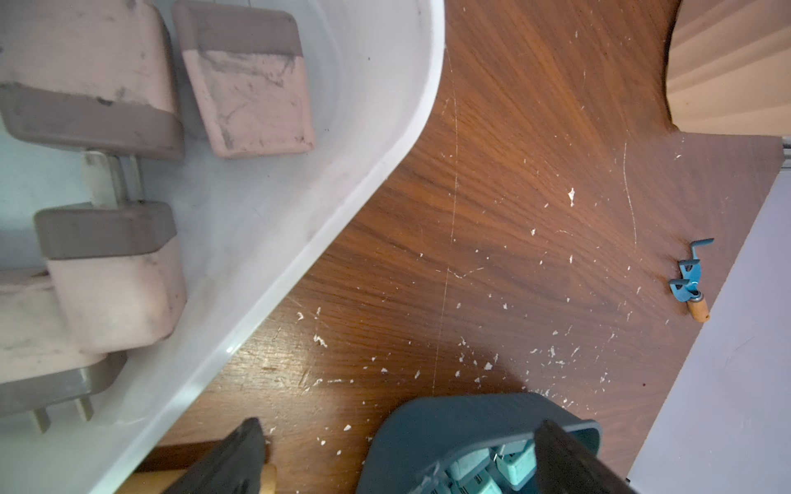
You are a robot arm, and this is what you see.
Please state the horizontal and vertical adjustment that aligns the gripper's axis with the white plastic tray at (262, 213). left by 6.5 centimeters / up by 4.6 centimeters
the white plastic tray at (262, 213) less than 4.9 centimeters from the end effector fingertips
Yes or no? no
